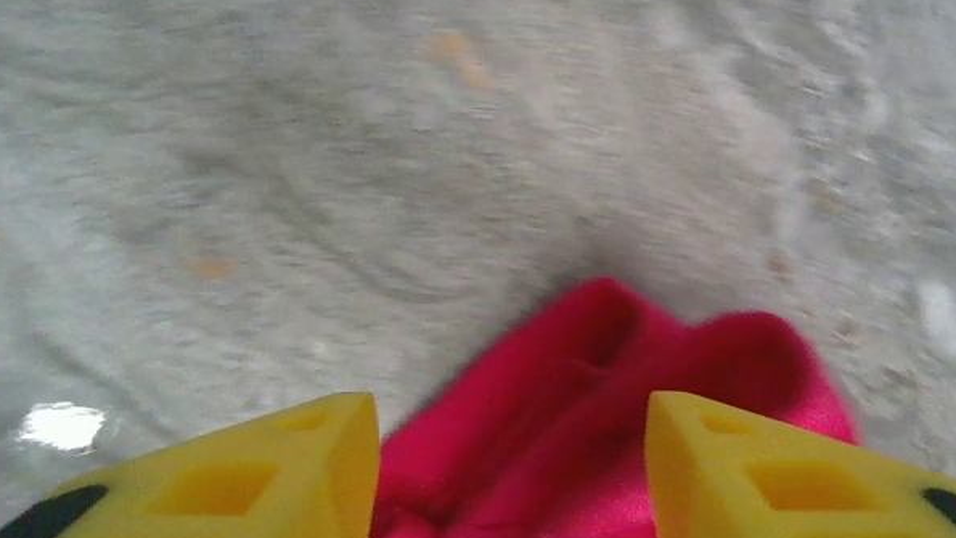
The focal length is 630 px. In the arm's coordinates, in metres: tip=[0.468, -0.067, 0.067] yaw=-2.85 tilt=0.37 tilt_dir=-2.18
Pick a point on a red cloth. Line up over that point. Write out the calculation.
Red cloth: at (514, 477)
Where the gripper would land: (449, 307)
Gap right in the picture ≈ 0.010 m
Gap up in the picture ≈ -0.032 m
Picture right, in the arm's axes = (cos(yaw), sin(yaw)) = (cos(-2.85), sin(-2.85)) = (-0.958, -0.287)
Picture up, in the arm's axes = (-sin(yaw), cos(yaw)) = (0.287, -0.958)
Move = gap right × picture right + gap up × picture up = 0.010 × (-0.958, -0.287) + (-0.032) × (0.287, -0.958) = (-0.019, 0.028) m
New position = tip + move = (0.468, -0.067) + (-0.019, 0.028) = (0.449, -0.039) m
Distance to move = √((-0.019)² + 0.028²) = 0.034 m
Already lined up (within 0.02 m)? 0.034 ≥ 0.02, so no
